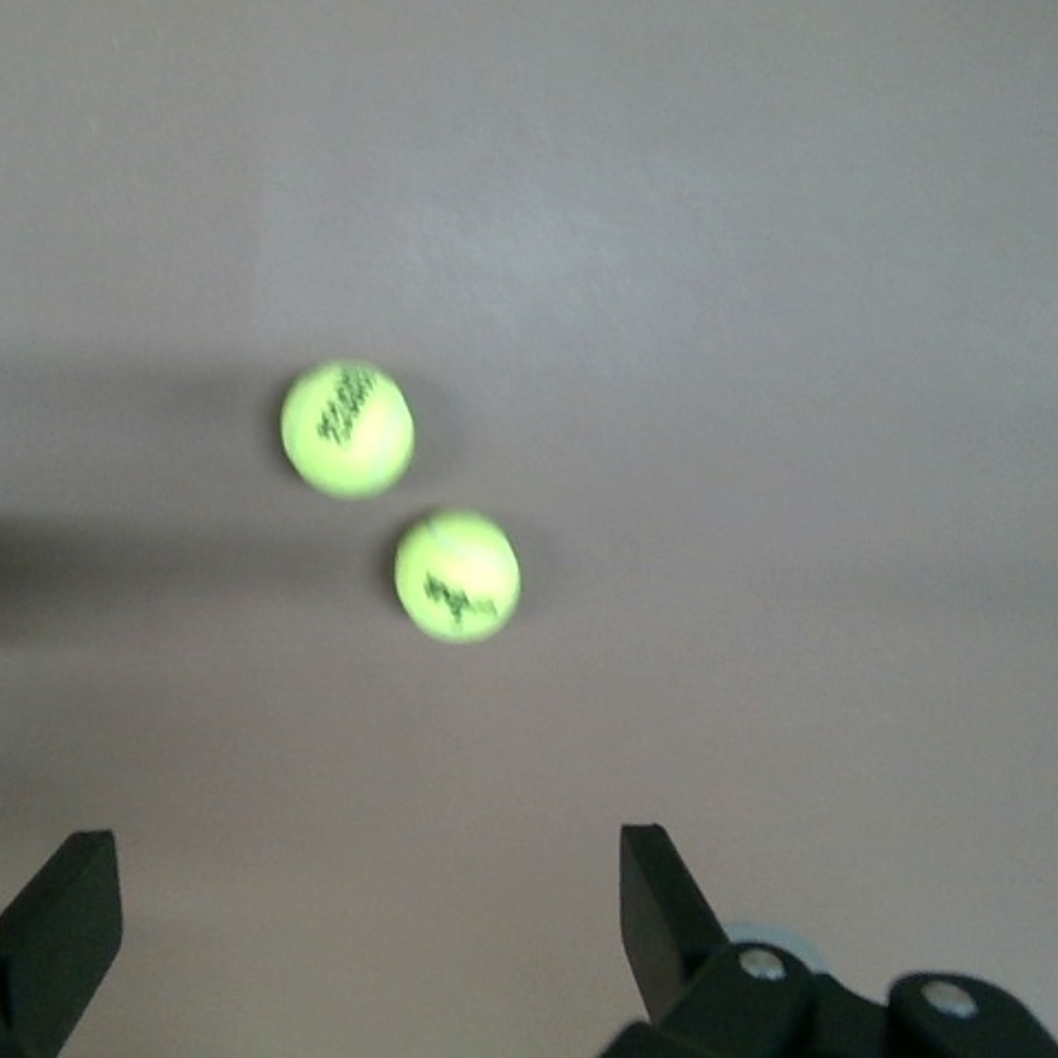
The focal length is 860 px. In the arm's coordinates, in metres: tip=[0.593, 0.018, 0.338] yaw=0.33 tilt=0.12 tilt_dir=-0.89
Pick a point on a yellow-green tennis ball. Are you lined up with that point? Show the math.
Yellow-green tennis ball: at (457, 567)
Where the gripper would land: (376, 500)
Gap right in the picture ≈ 0.042 m
Gap up in the picture ≈ -0.024 m
Picture right, in the arm's axes = (cos(yaw), sin(yaw)) = (cos(0.33), sin(0.33)) = (0.946, 0.324)
Picture up, in the arm's axes = (-sin(yaw), cos(yaw)) = (-0.324, 0.946)
Move = gap right × picture right + gap up × picture up = 0.042 × (0.946, 0.324) + (-0.024) × (-0.324, 0.946) = (0.048, -0.009) m
Goal = tip + move = (0.593, 0.018) + (0.048, -0.009) = (0.641, 0.009) m
Length of the move = √(0.048² + (-0.009)²) = 0.049 m
Lined up (within 0.02 m)? 0.049 ≥ 0.02, so no
